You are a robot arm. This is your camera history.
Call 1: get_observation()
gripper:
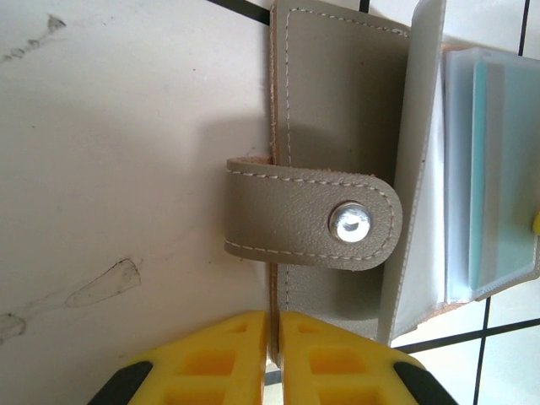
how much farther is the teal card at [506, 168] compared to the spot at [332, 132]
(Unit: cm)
roughly 4.2 centimeters
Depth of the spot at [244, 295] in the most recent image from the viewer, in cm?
roughly 9.0 centimeters
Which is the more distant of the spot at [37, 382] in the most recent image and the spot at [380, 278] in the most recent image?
the spot at [380, 278] in the most recent image
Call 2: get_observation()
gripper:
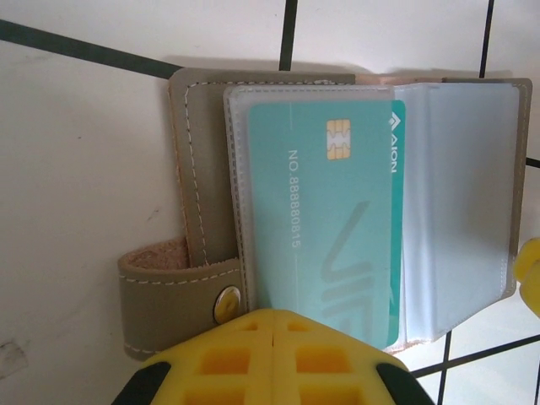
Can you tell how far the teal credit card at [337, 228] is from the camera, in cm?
roughly 9.9 centimeters
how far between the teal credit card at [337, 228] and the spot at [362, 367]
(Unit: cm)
roughly 4.3 centimeters
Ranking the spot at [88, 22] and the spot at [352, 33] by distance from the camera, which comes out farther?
the spot at [352, 33]
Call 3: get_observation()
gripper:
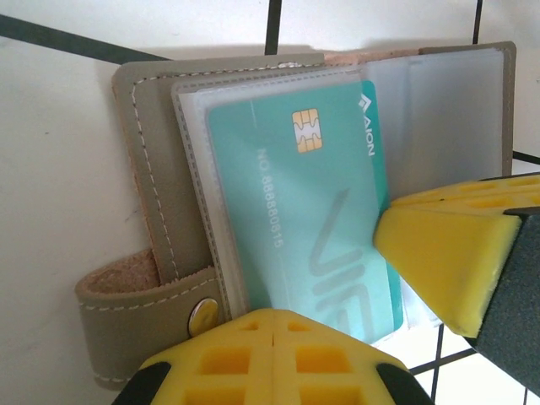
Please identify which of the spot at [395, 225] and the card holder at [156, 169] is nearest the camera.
the card holder at [156, 169]
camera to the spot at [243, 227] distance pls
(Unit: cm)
roughly 8.2 centimeters
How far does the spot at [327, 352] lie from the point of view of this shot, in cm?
roughly 7.1 centimeters
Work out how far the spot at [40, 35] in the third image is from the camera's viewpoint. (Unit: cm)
roughly 6.6 centimeters
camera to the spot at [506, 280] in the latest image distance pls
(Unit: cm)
roughly 7.6 centimeters
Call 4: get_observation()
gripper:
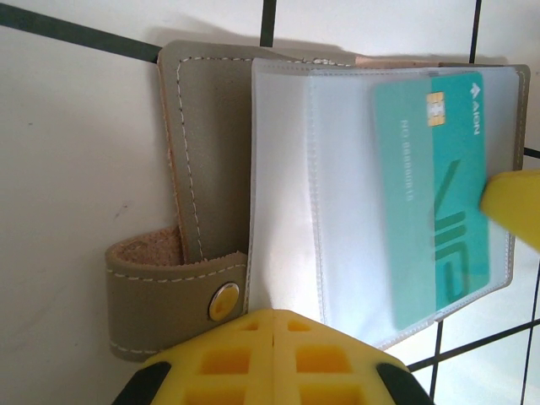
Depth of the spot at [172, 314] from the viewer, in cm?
roughly 7.0 centimeters
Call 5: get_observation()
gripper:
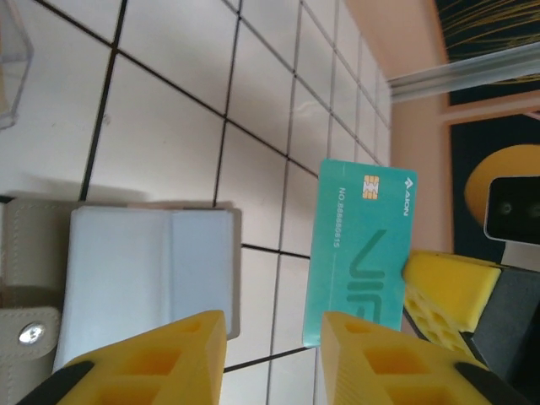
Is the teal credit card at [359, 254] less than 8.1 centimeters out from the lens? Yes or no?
no
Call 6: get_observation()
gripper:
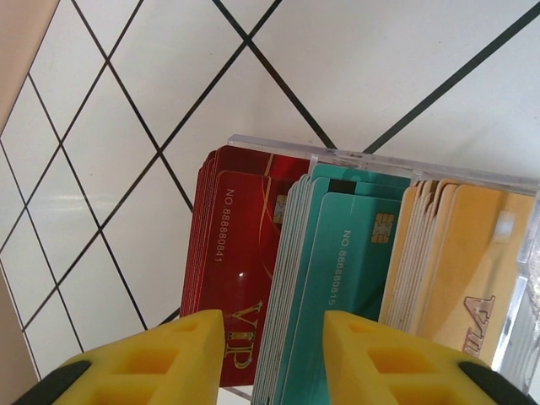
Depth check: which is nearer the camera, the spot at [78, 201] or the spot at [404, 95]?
the spot at [404, 95]
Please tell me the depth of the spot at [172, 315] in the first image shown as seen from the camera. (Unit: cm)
roughly 8.1 centimeters
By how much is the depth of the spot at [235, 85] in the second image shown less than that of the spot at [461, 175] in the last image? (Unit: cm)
5.4 centimeters
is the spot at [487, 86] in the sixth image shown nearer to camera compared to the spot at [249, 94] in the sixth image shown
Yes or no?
yes
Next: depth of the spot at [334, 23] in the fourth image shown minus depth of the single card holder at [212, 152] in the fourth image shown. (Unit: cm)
roughly 2.1 centimeters
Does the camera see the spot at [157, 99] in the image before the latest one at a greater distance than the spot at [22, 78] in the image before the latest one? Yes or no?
yes
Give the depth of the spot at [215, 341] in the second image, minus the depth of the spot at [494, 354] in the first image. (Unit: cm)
-9.0 centimeters
